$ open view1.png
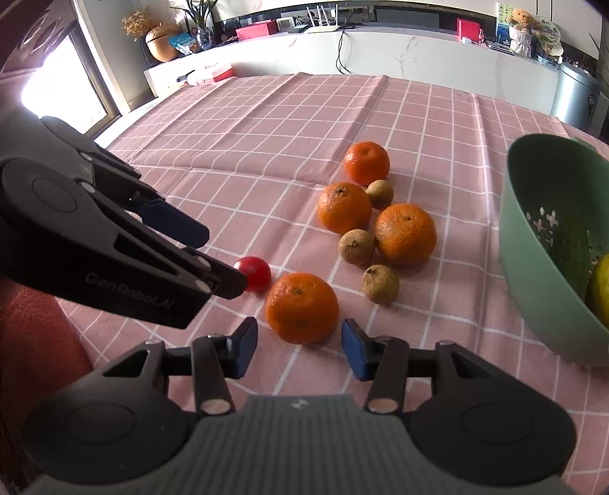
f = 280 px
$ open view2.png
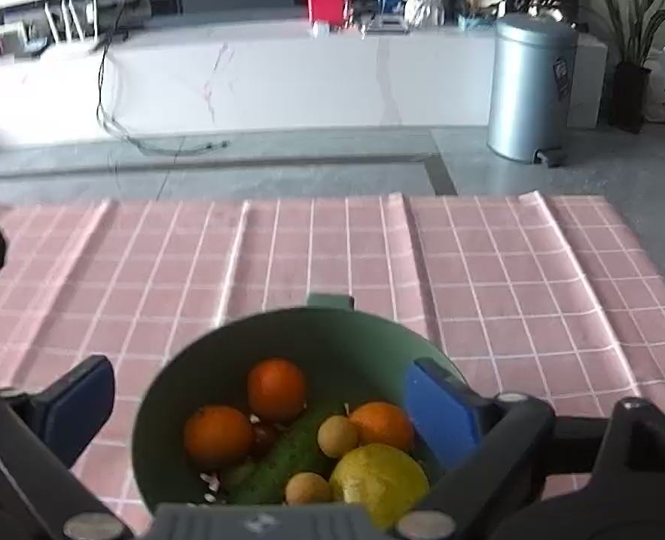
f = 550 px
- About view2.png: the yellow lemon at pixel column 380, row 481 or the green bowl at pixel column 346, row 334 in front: The yellow lemon.
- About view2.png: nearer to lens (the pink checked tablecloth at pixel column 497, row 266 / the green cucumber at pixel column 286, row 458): The green cucumber.
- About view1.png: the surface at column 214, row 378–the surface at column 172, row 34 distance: 2.5 m.
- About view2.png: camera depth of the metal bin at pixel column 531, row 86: 1.4 m.
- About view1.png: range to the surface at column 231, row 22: 1.6 m.
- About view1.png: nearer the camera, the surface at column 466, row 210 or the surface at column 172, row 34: The surface at column 466, row 210.
